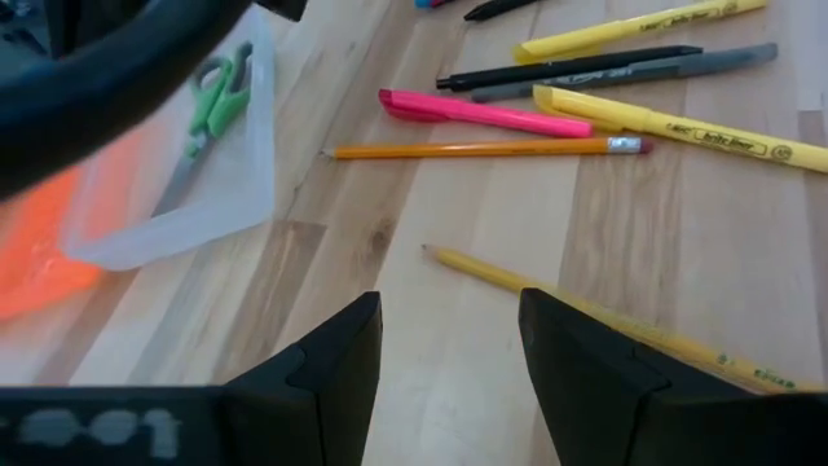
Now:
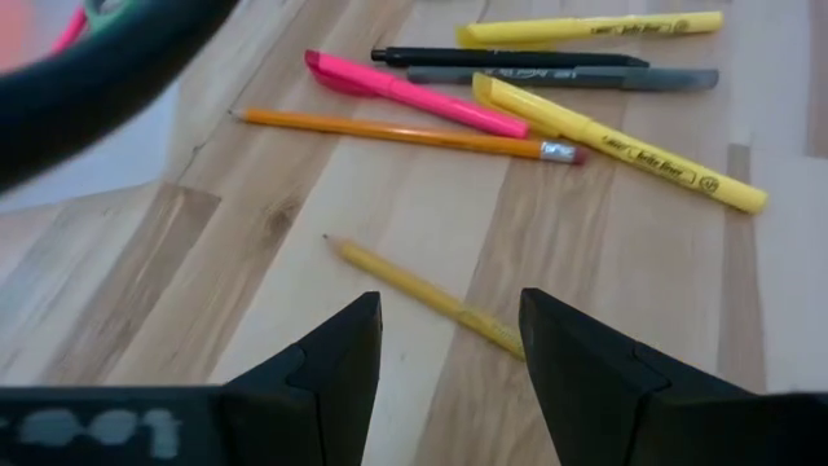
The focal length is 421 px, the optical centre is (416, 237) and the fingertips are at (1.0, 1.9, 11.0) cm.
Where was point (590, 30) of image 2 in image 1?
[639, 28]
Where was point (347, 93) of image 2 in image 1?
[420, 122]
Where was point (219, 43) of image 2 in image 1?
[299, 97]
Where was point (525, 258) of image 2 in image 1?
[608, 244]
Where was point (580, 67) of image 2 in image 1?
[634, 64]
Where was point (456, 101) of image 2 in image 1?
[520, 113]
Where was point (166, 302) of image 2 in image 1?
[293, 321]
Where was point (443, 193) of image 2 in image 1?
[521, 196]
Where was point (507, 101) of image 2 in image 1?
[568, 106]
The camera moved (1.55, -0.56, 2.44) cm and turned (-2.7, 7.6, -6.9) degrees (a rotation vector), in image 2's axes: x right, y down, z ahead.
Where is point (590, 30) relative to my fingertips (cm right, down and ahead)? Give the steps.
Match in image 1: (639, 28)
Lens distortion: small
Without the rotation = (639, 28) rotated by (2.7, -7.6, 6.9) degrees = (599, 41)
Parallax in y = 41 - 30 = 11 px
Pixels from centre = 41 - 237 = -196 px
Depth = (focal length * move down - pixels from centre * move ahead) / parallax = (421 * (-0.56) - (-196) * 2.44) / 11 = (-235.76 - (-478.24)) / 11 = 242.48 / 11 = 22.0 cm
Right of the camera: about 9.2 cm
Down from the camera: about -11.0 cm
From the fingertips = (right, down, depth) - fingertips = (9.2, -11.0, 22.0) - (1.0, 1.9, 11.0) = (8.2, -12.9, 11.0) cm
Would the fingertips close on that exact spot? no
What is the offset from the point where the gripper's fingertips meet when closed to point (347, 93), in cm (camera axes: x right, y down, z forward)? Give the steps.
Match in image 1: (420, 122)
Lens distortion: small
Without the rotation = (420, 122) rotated by (2.7, -7.6, 6.9) degrees = (379, 98)
Parallax in x = 379 - 347 = 32 px
Pixels from centre = 379 - 416 = -37 px
Depth = (focal length * move right - pixels from centre * move ahead) / parallax = (421 * 1.55 - (-37) * 2.44) / 32 = (652.55 - (-90.28)) / 32 = 742.83 / 32 = 23.2 cm
Right of the camera = (x - centre x) * depth / focal length = (347 - 416) * 23.2 / 421 = -3.8 cm
Down from the camera = (y - centre y) * depth / focal length = (93 - 237) * 23.2 / 421 = -7.9 cm
From the fingertips = (right, down, depth) - fingertips = (-3.8, -7.9, 23.2) - (1.0, 1.9, 11.0) = (-4.8, -9.8, 12.2) cm
Would the fingertips close on that exact spot? no
